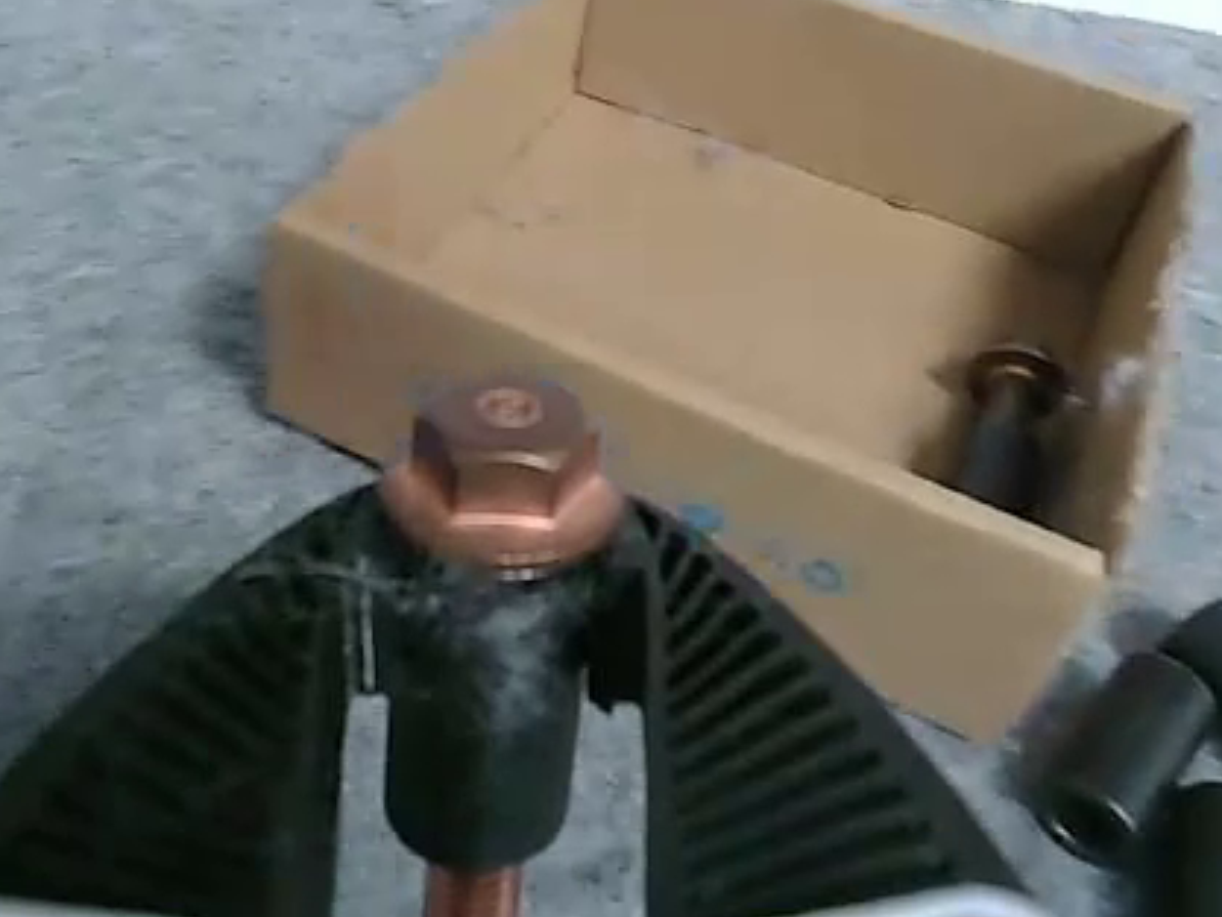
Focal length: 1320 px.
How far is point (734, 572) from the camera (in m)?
0.11
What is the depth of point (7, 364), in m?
0.28
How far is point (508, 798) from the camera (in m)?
0.12
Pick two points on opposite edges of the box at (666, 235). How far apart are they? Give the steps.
True size ≈ 15.6 cm
Opposite edges: (399, 111), (1146, 458)
Size in the image = √((1146 - 399)² + (458 - 111)²) = 824 px
